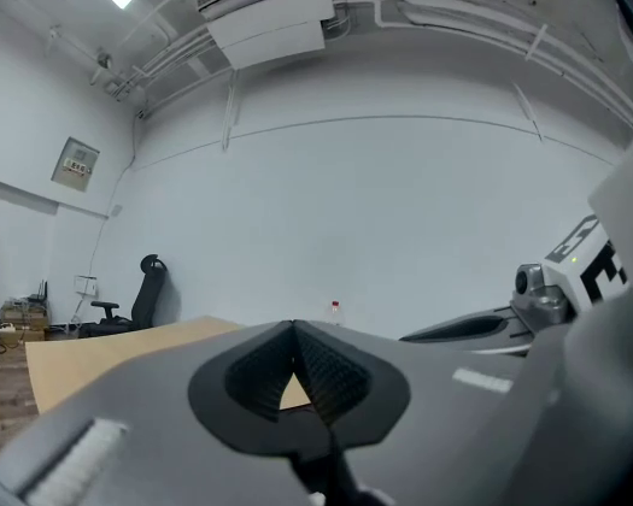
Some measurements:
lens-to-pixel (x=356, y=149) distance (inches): 41.9
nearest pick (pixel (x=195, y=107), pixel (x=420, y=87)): pixel (x=420, y=87)
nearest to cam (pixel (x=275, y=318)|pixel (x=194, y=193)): pixel (x=275, y=318)
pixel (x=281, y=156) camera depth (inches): 45.5
